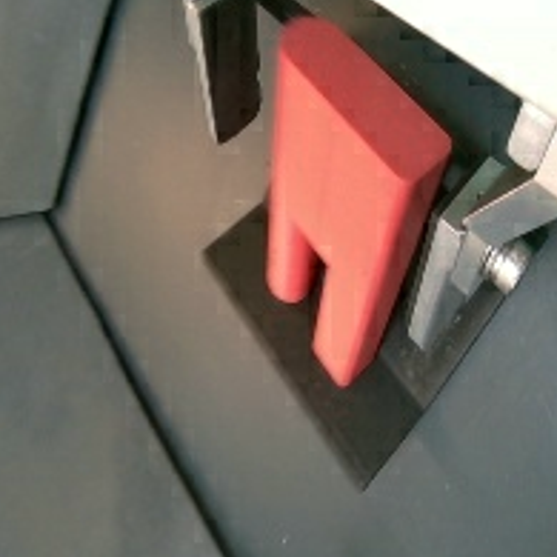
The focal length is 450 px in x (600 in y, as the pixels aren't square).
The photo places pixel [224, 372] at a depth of 11 inches.
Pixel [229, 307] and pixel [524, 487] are 7 inches apart.
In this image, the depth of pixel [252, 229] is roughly 10 inches.
